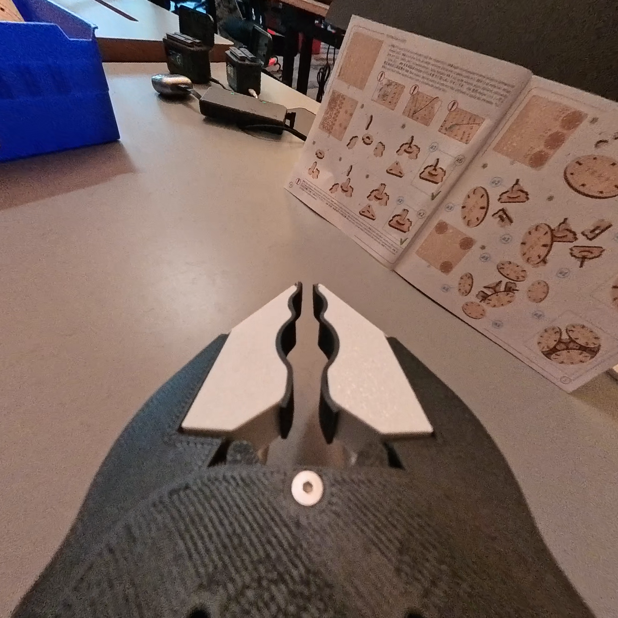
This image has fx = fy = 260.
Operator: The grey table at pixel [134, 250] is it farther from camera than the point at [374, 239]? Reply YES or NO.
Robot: NO
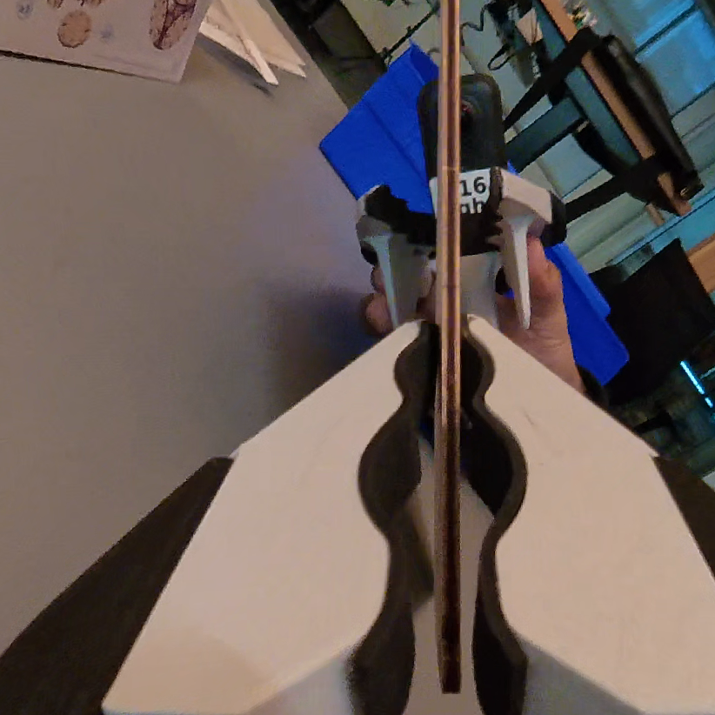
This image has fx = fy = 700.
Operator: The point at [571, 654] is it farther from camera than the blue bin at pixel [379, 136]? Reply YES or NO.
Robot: NO
